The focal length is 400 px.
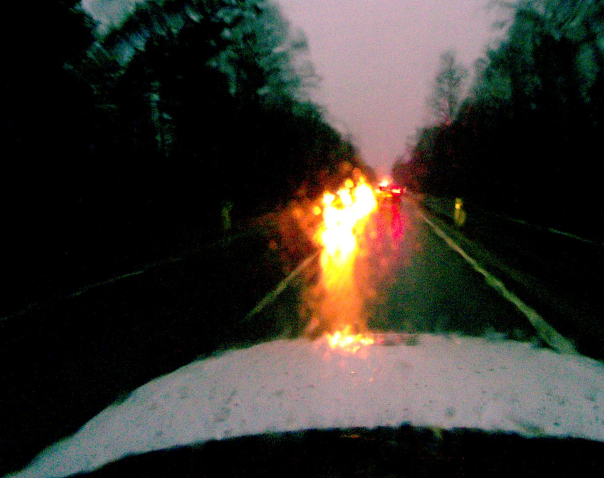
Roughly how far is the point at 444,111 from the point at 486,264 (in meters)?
48.7

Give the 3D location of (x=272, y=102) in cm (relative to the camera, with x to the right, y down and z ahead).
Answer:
(-242, -1079, 3240)

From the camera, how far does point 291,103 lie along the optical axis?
32.8 m

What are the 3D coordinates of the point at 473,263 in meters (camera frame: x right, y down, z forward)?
(3.31, 0.52, 7.56)

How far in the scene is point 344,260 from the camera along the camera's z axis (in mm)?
8010

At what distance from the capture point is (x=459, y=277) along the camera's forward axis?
636 centimetres

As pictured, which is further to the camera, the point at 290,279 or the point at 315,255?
the point at 315,255

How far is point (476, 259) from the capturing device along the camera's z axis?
7.61 metres

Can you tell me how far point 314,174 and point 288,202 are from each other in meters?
20.5

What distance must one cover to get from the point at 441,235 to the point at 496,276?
223 inches

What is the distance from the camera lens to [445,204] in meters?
14.6

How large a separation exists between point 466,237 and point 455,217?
3.80 meters

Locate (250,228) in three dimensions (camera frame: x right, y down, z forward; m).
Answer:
(-2.01, -0.43, 16.91)

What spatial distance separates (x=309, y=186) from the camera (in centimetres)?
6223

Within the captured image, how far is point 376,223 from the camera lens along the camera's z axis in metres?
24.9

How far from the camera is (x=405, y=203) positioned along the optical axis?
24297 millimetres

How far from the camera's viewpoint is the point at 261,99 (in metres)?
33.2

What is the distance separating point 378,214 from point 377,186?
1724 millimetres

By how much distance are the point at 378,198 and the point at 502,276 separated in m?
18.7
